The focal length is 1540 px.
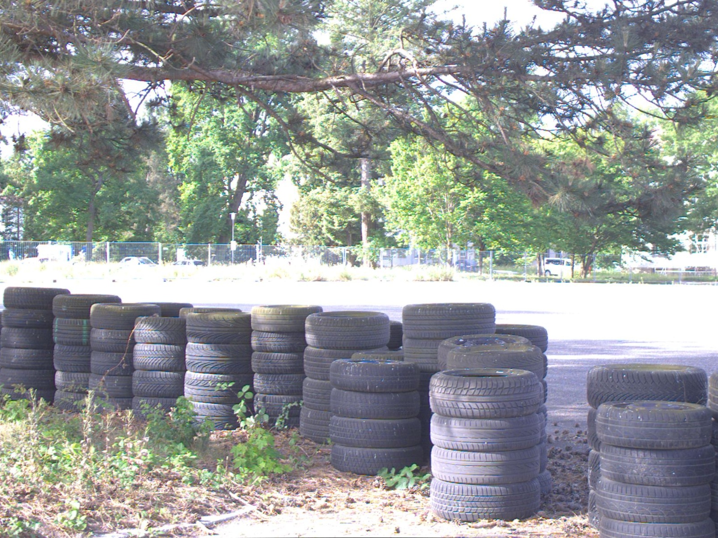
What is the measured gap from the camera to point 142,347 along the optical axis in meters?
13.3

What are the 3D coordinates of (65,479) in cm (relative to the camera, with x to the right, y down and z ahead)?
(-161, 115, 848)

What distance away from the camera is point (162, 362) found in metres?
13.0

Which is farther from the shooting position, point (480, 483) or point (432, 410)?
point (432, 410)

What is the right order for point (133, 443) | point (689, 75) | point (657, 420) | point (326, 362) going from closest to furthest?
point (657, 420) → point (689, 75) → point (133, 443) → point (326, 362)

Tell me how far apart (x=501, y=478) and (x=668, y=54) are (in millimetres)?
3337

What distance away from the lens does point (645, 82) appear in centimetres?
1046

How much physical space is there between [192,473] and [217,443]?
1.33m

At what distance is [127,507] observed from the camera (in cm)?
824

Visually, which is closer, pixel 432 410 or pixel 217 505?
pixel 217 505

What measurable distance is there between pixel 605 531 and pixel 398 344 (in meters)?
4.12

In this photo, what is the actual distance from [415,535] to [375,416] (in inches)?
69.8

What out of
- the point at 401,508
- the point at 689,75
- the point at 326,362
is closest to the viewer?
the point at 401,508

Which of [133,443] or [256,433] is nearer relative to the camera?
[133,443]

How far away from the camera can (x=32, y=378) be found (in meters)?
14.2

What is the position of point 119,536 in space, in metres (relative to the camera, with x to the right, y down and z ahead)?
(-1.22, 1.36, 7.86)

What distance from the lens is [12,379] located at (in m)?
14.3

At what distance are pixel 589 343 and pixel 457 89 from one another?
1486 cm

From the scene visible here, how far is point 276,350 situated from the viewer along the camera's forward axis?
40.1 feet

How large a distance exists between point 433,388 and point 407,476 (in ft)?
2.33

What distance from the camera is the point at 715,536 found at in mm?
7537

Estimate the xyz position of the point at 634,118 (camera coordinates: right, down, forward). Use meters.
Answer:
(1.81, -0.98, 10.08)

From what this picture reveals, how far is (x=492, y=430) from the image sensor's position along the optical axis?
8.46m
